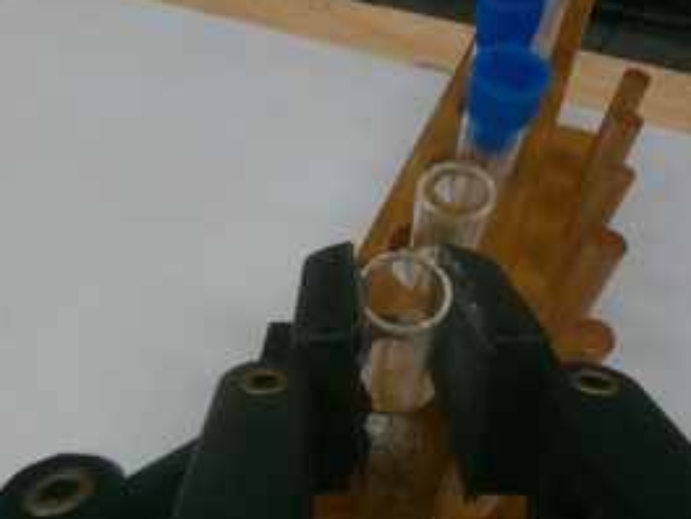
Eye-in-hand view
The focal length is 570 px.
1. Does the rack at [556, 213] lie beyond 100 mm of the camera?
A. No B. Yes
B.
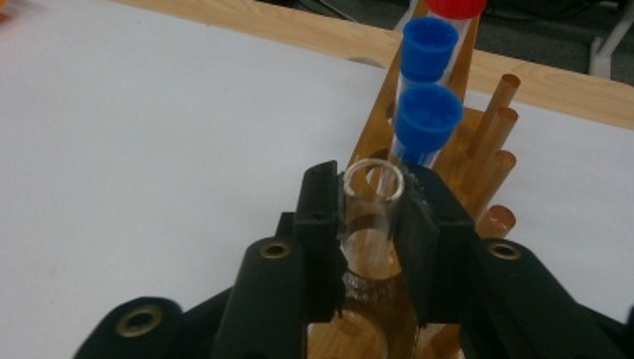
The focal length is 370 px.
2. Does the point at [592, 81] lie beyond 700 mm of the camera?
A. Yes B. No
B.
